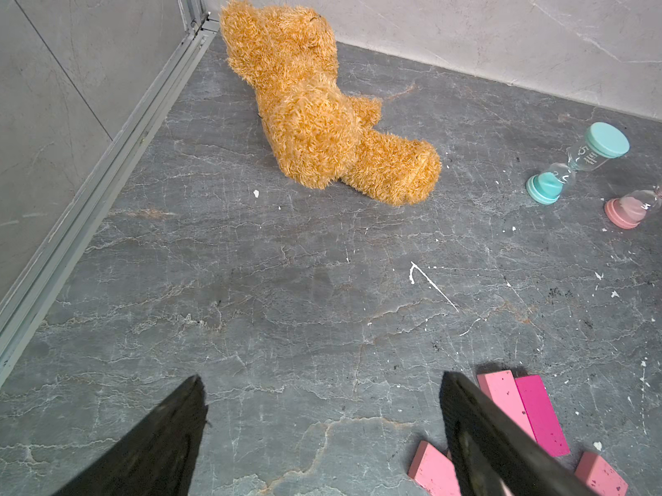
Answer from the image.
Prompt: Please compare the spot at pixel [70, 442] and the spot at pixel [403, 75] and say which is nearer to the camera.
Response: The spot at pixel [70, 442].

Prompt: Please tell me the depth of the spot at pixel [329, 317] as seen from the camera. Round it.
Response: Approx. 29 centimeters.

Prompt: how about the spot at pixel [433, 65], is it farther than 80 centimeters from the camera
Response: No.

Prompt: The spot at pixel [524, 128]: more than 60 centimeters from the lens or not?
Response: No.

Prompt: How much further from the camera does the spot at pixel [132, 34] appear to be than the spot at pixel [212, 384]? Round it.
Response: Approx. 13 centimeters.

